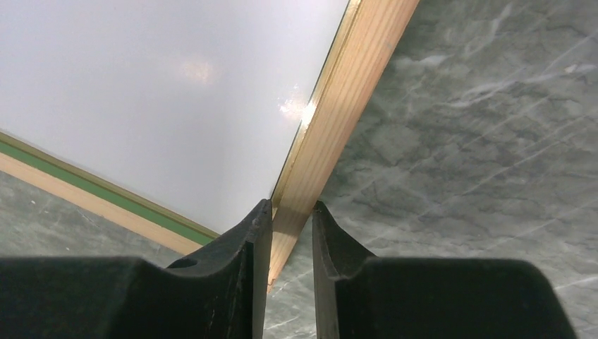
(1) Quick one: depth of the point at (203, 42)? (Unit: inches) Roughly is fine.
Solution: 5
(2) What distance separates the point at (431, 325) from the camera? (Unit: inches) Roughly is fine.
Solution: 1
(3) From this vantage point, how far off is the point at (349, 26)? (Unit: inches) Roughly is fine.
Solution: 4
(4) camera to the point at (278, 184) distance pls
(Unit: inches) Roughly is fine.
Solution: 6
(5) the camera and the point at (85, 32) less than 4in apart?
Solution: No.
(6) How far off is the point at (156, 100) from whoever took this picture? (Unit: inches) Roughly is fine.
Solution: 6
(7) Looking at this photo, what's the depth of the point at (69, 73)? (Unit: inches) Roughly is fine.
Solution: 6
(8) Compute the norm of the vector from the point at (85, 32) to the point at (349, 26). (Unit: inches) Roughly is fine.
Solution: 5
